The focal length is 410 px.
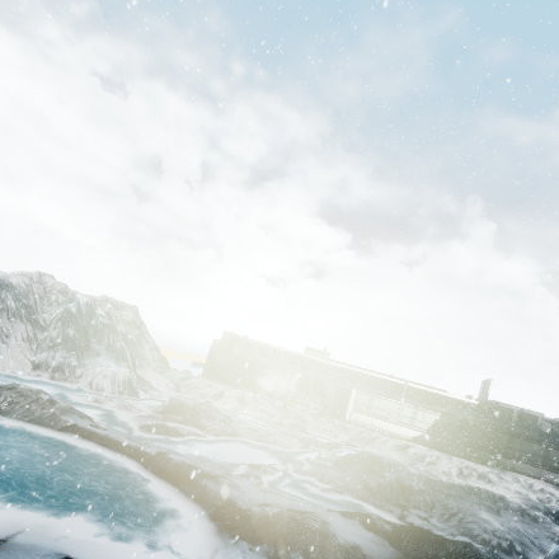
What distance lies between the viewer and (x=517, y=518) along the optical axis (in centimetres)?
1634

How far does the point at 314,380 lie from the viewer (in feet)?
137

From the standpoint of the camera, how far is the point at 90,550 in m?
7.51

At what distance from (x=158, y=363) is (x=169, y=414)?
14.0m

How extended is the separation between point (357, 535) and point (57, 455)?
9641 mm

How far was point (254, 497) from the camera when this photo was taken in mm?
11885

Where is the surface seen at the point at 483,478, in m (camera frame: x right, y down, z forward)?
(13.58, 13.38, 25.56)

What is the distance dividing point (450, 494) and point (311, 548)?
33.8 feet

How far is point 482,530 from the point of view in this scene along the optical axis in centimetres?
1376

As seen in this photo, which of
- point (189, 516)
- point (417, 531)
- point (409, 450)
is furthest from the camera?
point (409, 450)

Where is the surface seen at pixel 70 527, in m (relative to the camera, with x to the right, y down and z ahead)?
(-4.57, 5.47, 8.24)

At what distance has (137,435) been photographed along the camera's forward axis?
16485 mm

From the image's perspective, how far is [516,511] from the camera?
55.2ft

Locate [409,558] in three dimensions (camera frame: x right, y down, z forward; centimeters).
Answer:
(347, 745, 993)

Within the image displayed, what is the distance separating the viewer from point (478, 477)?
2574cm

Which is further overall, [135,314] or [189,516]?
[135,314]

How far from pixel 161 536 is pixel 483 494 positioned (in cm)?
1452

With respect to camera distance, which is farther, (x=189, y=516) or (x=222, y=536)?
(x=189, y=516)

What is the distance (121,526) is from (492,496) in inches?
629

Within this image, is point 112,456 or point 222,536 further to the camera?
point 112,456

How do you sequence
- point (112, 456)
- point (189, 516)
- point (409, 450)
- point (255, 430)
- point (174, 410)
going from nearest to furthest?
point (189, 516) → point (112, 456) → point (174, 410) → point (255, 430) → point (409, 450)

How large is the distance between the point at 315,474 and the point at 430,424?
17989mm

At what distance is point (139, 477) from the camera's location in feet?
39.7
